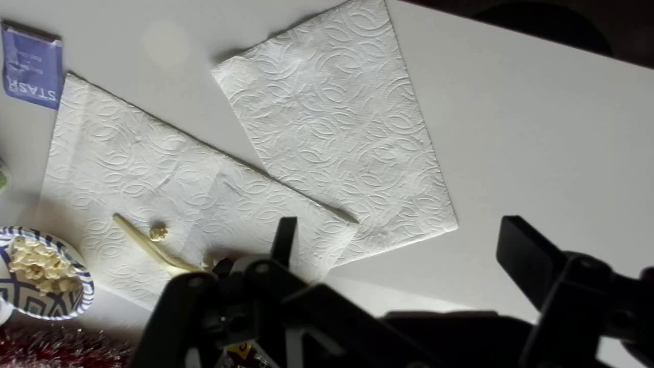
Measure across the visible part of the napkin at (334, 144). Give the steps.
True size: about 28.3 cm
Endpoints: (295, 27), (371, 254)
Size in pixels = sqrt((371 - 295)^2 + (254 - 27)^2) = 239 px
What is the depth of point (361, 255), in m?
0.487
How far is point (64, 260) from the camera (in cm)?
49.8
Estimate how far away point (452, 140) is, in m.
0.410
